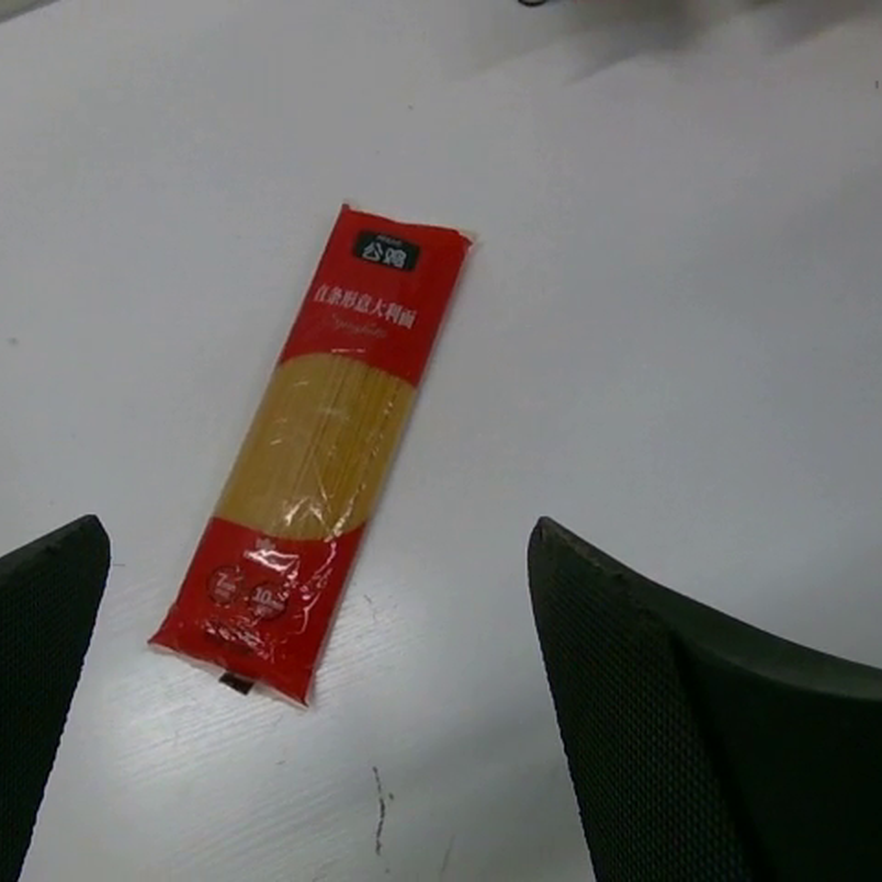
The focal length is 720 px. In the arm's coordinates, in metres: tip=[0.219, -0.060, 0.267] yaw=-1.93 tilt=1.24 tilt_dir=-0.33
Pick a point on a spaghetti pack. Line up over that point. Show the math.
Spaghetti pack: pixel (254, 607)
Spot straight below the gripper: (373, 644)
Error right in the picture ≈ -0.058 m
Error up in the picture ≈ 0.016 m
Picture right, in the arm's axes = (cos(yaw), sin(yaw)) = (cos(-1.93), sin(-1.93)) = (-0.352, -0.936)
Picture up, in the arm's axes = (-sin(yaw), cos(yaw)) = (0.936, -0.352)
Move = error right × picture right + error up × picture up = -0.058 × (-0.352, -0.936) + 0.016 × (0.936, -0.352) = (0.035, 0.049) m
Target = tip + move = (0.219, -0.060) + (0.035, 0.049) = (0.254, -0.011) m
Distance to move = √(0.035² + 0.049²) = 0.060 m
Lined up before the move (within 0.02 m)? 0.060 ≥ 0.02, so no
